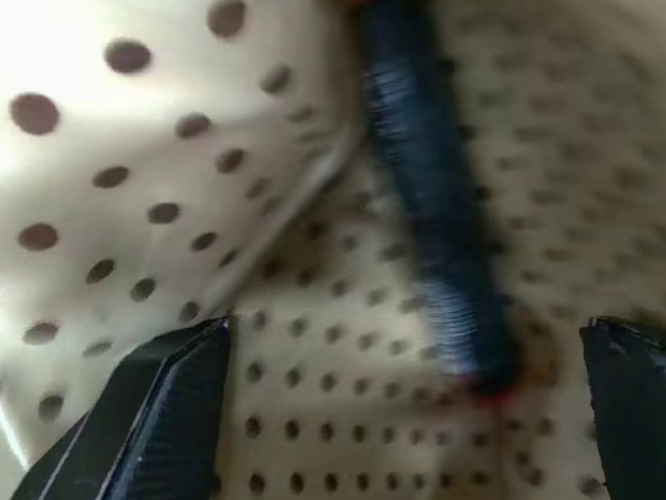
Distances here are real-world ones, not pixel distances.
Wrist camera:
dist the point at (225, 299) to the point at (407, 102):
4.8cm
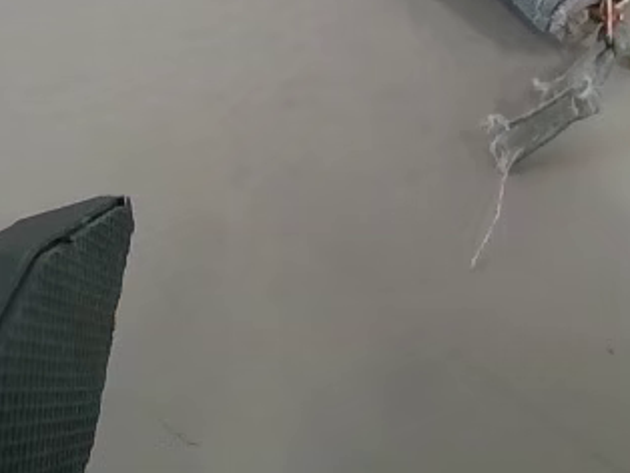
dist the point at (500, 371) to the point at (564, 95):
6.7cm
